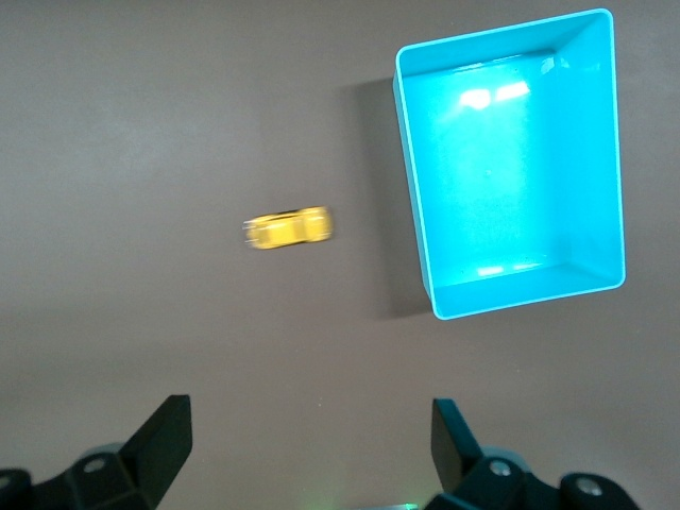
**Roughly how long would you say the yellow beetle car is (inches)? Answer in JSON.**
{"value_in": 4.8}

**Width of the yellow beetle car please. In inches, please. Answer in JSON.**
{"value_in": 1.8}

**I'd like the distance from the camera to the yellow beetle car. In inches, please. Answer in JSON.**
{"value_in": 22.5}

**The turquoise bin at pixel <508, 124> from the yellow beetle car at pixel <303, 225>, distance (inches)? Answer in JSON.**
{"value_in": 12.5}

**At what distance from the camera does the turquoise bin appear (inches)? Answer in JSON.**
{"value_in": 22.3}

